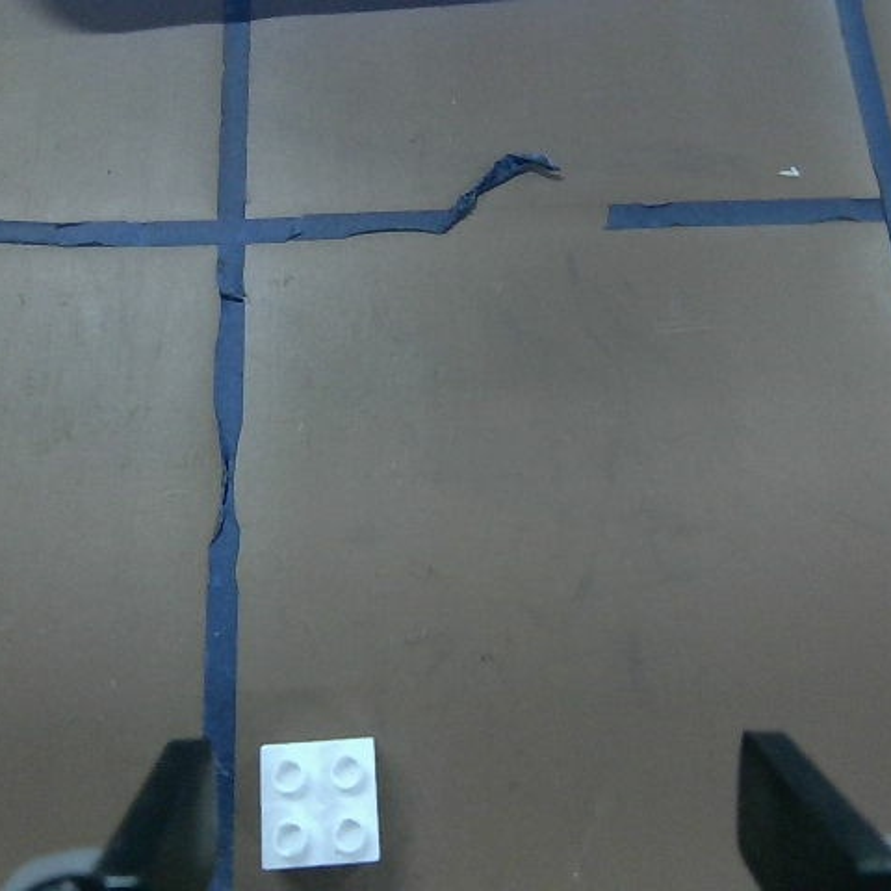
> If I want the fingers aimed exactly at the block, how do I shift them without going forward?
Slide 1.4 inches to the left and 2.0 inches down.
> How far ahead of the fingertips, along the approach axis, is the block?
Roughly 2.6 inches.
